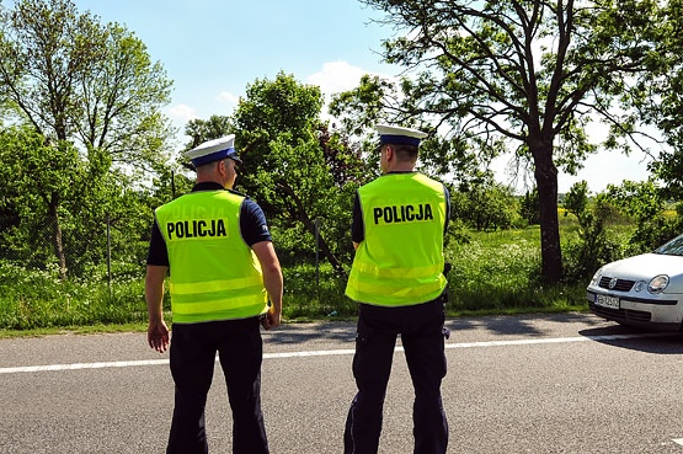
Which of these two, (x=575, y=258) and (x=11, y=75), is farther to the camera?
(x=11, y=75)

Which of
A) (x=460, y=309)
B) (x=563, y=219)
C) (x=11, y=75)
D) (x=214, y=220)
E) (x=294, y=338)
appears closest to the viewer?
(x=214, y=220)

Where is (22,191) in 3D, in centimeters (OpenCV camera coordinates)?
(-659, -71, 1527)

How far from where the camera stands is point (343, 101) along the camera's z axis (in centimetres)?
1645

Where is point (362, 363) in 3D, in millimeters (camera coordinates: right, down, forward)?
(116, 749, 3828)

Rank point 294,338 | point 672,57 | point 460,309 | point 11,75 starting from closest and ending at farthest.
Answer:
point 294,338, point 460,309, point 672,57, point 11,75

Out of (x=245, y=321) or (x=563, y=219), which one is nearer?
(x=245, y=321)

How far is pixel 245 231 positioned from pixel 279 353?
13.7 feet

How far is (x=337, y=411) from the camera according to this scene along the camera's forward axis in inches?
211

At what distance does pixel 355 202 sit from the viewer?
3993 millimetres

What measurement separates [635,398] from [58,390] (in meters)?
4.84

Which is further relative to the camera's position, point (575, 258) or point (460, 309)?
point (575, 258)

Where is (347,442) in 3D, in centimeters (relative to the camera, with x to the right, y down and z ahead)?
(4, 121, 392)

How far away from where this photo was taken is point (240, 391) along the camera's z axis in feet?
12.2

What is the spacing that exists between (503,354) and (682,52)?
10119 mm

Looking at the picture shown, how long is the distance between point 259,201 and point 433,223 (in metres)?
12.5

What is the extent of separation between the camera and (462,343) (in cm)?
820

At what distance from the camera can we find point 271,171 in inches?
612

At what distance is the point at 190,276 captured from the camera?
3.70 meters

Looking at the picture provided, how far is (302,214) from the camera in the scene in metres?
15.5

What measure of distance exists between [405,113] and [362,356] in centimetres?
1255

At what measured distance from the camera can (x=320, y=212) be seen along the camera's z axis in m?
15.3

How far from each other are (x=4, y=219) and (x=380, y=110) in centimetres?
821
